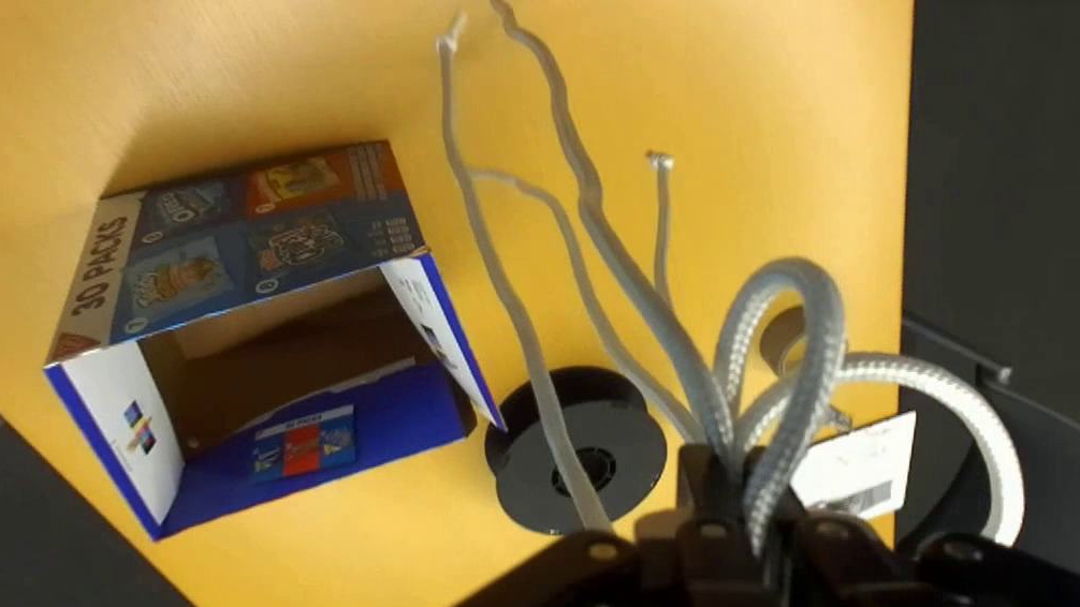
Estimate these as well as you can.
Tell me how wide the box is. Report lengths in metres. Return JSON.
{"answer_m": 0.247}
What's the distance to the box from the camera position, in metres? Return JSON.
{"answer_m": 0.535}
